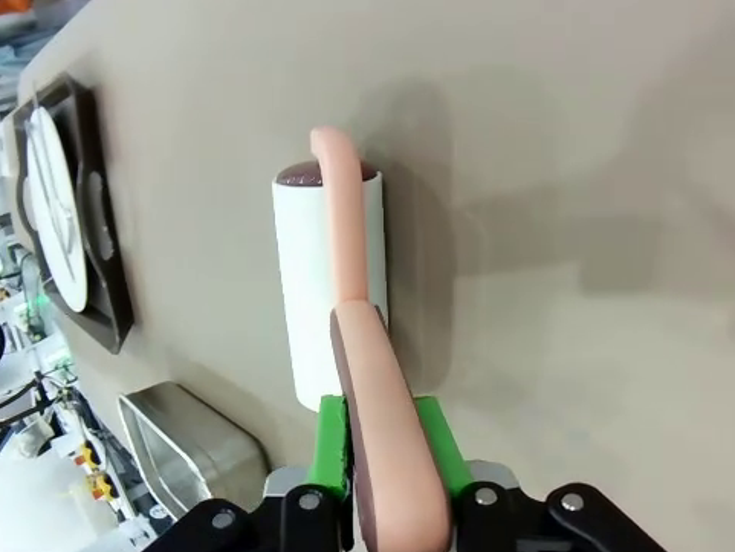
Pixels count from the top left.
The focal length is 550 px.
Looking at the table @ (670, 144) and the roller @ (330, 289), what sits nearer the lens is the table.
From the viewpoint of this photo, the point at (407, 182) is 223 mm away.
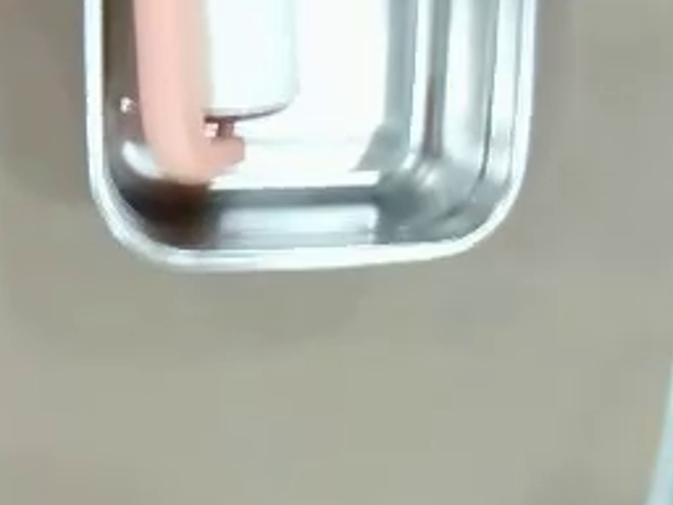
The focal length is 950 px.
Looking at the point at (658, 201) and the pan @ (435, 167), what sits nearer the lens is the pan @ (435, 167).
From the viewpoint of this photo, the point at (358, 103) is 318 mm away.
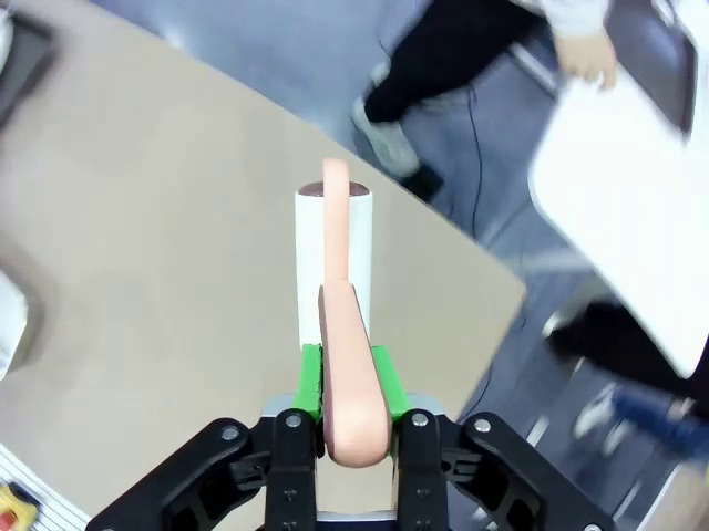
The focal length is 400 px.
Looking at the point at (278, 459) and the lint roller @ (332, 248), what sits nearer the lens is the point at (278, 459).
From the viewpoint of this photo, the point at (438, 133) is 1468 mm away.
